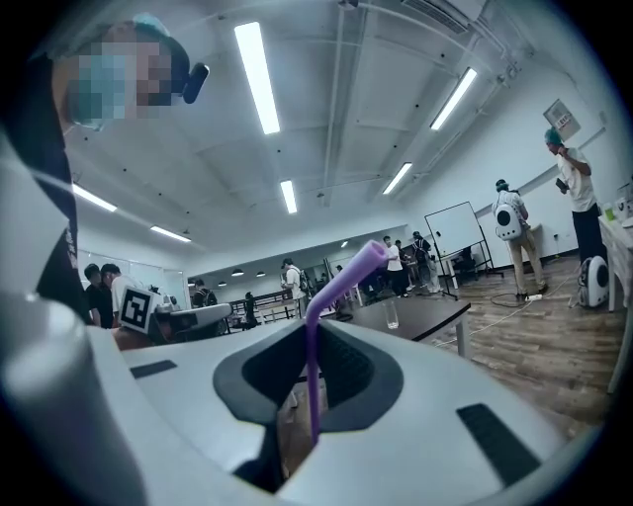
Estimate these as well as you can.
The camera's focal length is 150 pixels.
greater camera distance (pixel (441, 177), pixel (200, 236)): Pixel (200, 236).
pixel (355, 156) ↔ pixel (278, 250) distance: 3.53 m.
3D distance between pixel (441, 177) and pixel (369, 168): 2.06 m.
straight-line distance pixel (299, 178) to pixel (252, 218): 2.32 m.
